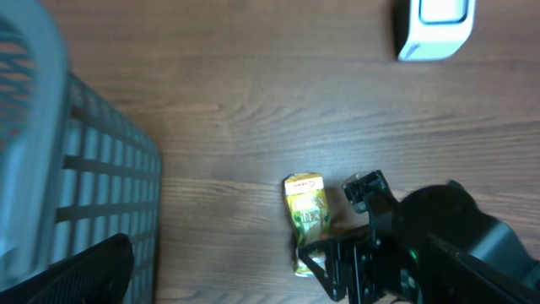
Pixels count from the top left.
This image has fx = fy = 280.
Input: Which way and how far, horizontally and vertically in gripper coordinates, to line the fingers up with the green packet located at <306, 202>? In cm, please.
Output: right: 4.8; down: 15.1
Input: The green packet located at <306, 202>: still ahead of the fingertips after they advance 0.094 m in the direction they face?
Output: Yes.
